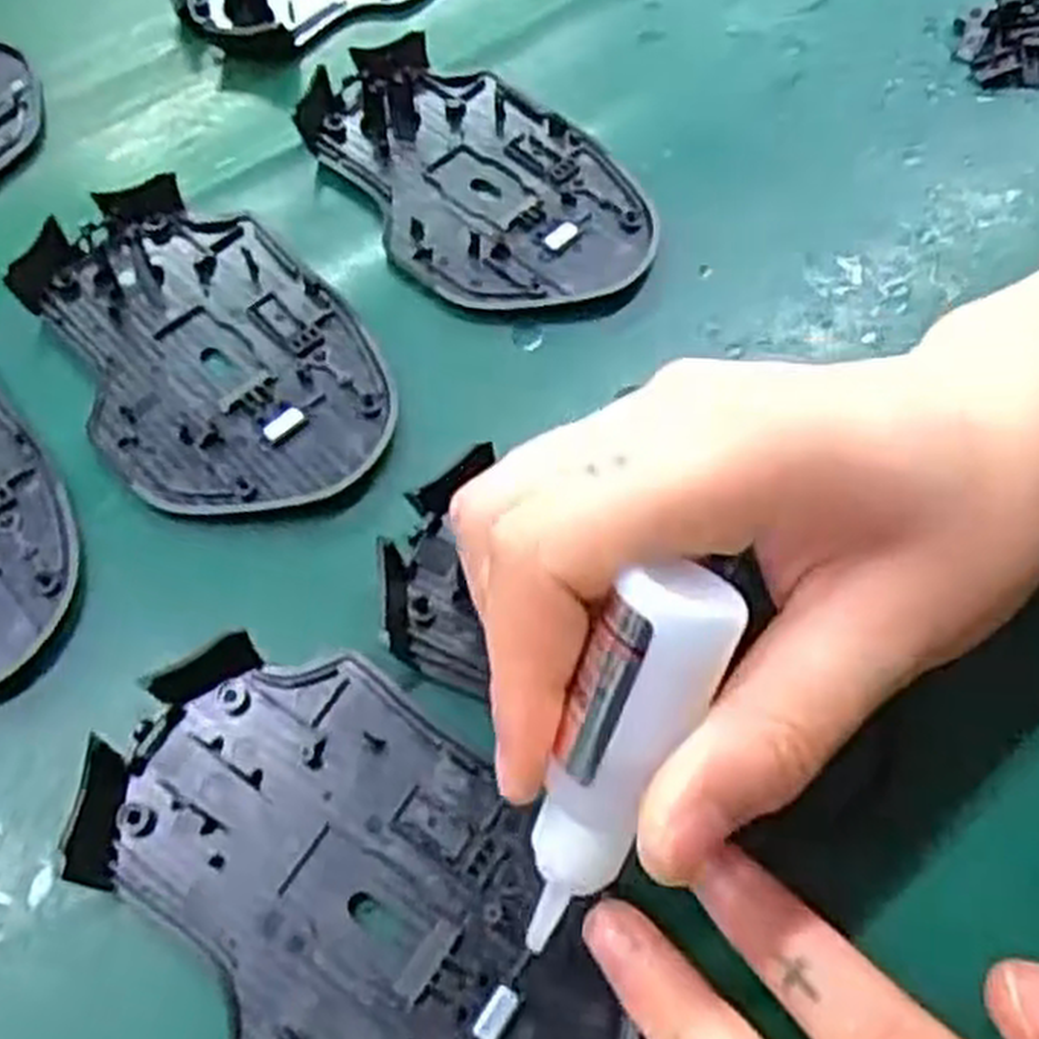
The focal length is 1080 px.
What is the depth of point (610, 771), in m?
0.174
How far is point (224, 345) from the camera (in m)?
0.283
